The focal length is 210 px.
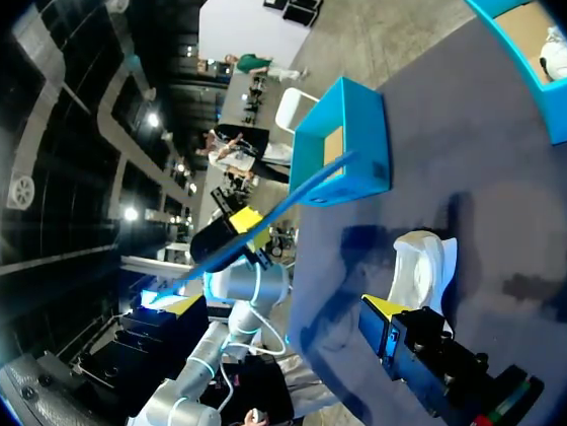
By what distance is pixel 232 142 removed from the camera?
2.308 meters

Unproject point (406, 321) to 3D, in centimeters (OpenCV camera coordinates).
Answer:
(5.0, 4.4, 6.8)

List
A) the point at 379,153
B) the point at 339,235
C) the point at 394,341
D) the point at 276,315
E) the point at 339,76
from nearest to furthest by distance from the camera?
the point at 394,341
the point at 379,153
the point at 339,235
the point at 339,76
the point at 276,315

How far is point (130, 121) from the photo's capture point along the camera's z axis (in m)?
4.676

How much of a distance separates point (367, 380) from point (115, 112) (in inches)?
267.27

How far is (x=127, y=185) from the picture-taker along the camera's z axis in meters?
5.268

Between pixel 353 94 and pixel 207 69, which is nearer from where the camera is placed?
pixel 353 94

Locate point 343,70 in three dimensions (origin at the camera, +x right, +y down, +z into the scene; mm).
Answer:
(768, -1842, 2227)

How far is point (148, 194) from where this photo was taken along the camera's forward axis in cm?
640.1

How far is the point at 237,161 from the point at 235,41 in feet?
14.339

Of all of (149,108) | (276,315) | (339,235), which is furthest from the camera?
(149,108)

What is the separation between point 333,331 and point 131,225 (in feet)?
23.783

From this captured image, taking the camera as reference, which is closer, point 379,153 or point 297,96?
point 379,153

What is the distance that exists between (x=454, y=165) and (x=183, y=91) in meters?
7.931

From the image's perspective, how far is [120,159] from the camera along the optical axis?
4773mm

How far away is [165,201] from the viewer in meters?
6.729

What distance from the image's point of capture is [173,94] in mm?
5980

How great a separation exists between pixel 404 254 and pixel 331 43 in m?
3.741

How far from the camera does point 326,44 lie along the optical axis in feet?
9.233

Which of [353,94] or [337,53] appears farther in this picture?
[337,53]

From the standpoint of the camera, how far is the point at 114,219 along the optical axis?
4.899 m

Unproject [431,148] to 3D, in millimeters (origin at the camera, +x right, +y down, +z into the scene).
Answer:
(311, -139, 355)

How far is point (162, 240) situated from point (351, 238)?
7.592 meters
